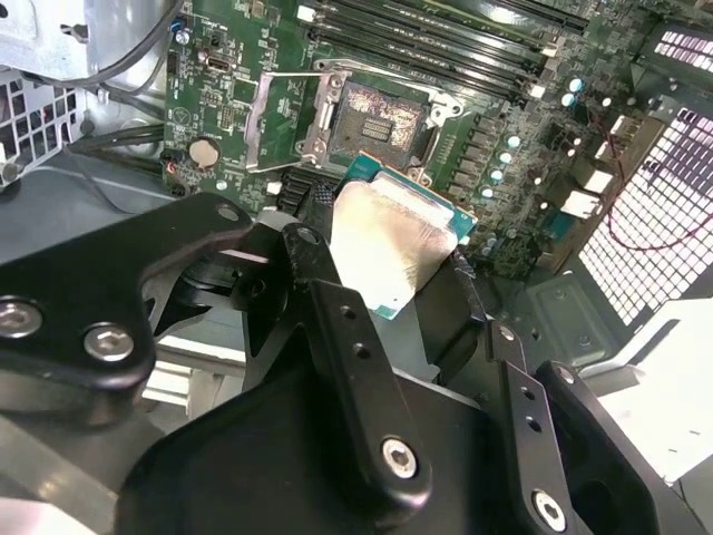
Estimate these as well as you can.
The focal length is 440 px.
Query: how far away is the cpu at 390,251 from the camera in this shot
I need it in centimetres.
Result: The camera is 14.6 cm from the cpu at 390,251.
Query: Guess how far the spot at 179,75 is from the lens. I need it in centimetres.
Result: 28.8 cm or so.
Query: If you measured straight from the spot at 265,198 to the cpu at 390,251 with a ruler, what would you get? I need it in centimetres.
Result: It comes to 21.3 cm.
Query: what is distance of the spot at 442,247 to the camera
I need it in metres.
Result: Approximately 0.145 m.
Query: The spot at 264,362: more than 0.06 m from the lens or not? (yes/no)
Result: yes
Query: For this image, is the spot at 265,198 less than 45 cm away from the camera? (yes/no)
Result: yes
